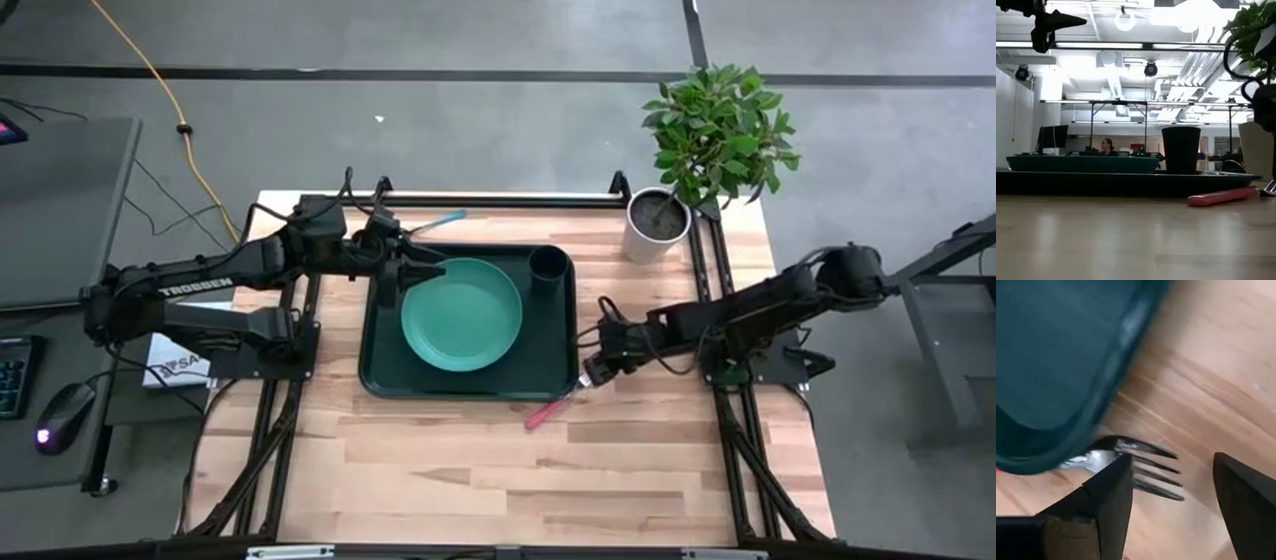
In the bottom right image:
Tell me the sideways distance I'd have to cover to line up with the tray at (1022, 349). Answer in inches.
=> Left 3.4 in
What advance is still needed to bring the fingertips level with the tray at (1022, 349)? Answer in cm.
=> Approximately 5.8 cm
